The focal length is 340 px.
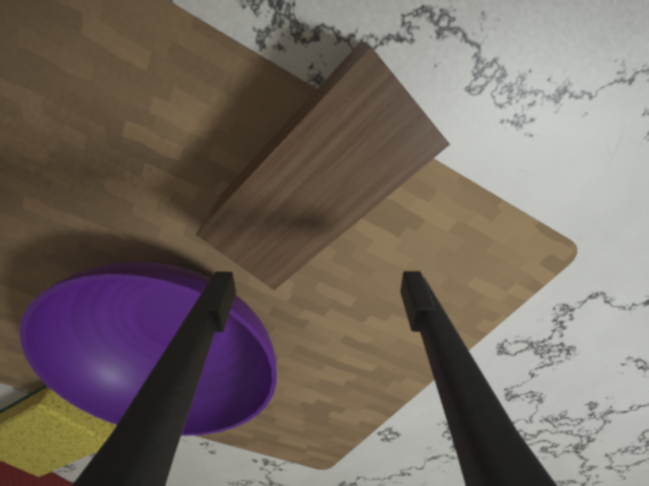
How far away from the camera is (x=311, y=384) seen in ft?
0.95

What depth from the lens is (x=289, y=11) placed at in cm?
15.0

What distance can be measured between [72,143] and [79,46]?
0.161 feet

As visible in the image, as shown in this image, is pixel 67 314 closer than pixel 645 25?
No

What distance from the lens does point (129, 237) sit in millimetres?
212

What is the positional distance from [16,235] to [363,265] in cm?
21.6

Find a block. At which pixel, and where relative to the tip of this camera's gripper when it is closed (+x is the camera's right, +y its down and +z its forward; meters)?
(322, 170), offset (0.002, -0.044, 0.020)

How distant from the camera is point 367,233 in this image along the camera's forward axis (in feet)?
0.69

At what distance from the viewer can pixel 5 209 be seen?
20.2 cm

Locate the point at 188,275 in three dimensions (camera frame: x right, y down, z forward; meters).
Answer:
(-0.073, 0.018, 0.185)

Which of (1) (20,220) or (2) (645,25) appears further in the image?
(1) (20,220)

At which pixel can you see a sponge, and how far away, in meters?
(48, 432), 0.286 meters

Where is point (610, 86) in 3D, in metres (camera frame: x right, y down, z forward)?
(0.138, -0.075, 0.165)

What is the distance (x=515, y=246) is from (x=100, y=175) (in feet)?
0.81

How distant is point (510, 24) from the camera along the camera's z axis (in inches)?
5.97

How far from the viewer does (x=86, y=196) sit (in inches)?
7.76

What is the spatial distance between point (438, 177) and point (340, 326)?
0.13 meters

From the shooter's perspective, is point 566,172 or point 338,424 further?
point 338,424

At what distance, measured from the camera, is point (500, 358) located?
10.75 inches

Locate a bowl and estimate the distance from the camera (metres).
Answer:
(130, 334), 0.252 metres
